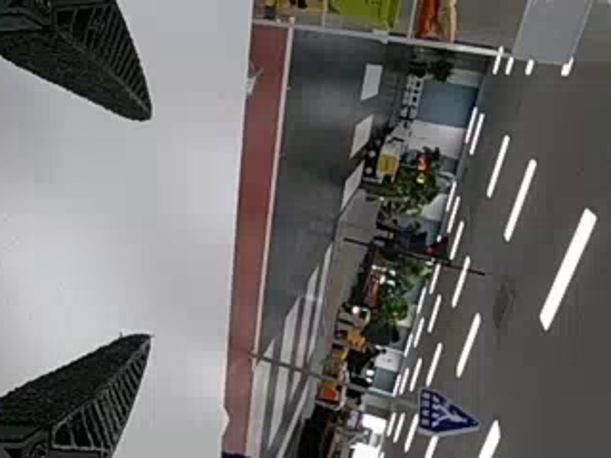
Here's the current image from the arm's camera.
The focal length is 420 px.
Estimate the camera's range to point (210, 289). 54.3 cm
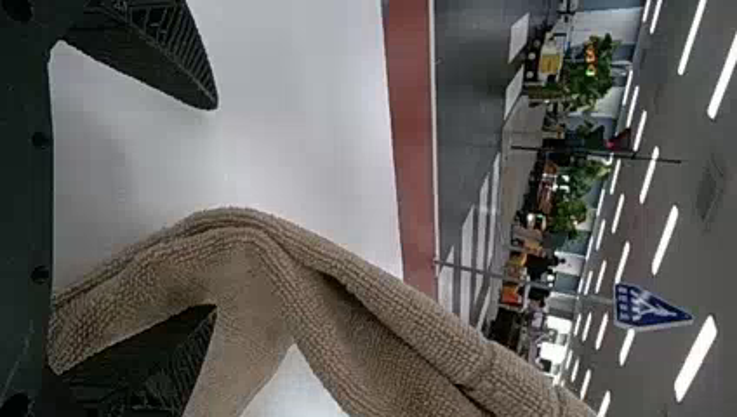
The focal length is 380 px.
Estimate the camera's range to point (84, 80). 15.8 cm
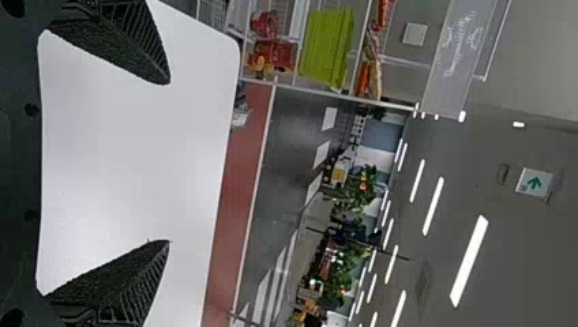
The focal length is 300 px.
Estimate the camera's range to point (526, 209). 293.0 cm
